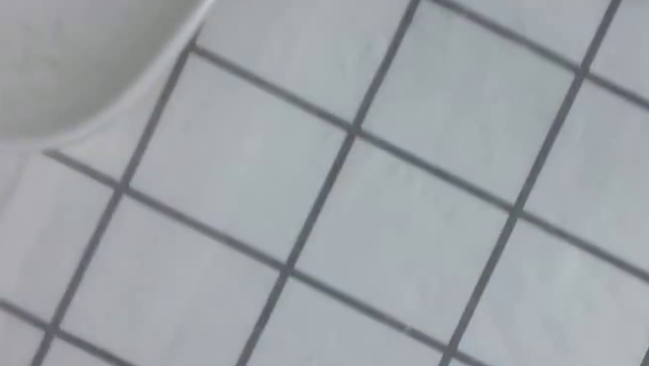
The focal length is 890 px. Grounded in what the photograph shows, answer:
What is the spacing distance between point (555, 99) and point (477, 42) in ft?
0.085

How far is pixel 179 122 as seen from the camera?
24.9 centimetres

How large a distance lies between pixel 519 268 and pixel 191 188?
91 mm

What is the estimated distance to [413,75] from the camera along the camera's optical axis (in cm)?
24.1

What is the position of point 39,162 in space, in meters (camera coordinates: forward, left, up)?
(0.254, 0.076, 0.005)

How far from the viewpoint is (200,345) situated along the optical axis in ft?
0.803

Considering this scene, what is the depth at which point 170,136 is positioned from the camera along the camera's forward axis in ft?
0.818

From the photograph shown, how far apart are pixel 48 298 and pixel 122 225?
0.091ft

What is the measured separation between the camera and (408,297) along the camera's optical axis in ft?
0.779

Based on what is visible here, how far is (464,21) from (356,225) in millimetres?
62

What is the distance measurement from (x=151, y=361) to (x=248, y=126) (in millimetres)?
68

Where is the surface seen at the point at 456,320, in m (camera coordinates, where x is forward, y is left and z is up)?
(0.235, -0.035, -0.037)

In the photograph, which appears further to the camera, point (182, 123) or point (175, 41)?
point (182, 123)

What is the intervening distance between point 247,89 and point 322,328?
0.067 metres

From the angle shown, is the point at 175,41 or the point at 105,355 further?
the point at 105,355

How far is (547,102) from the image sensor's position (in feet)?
0.770

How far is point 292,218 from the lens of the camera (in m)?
0.243

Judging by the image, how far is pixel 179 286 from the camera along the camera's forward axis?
247 mm

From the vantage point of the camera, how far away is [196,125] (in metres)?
0.248

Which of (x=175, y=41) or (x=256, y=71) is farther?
(x=256, y=71)

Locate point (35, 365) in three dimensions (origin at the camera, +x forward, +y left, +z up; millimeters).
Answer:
(251, 76, -49)
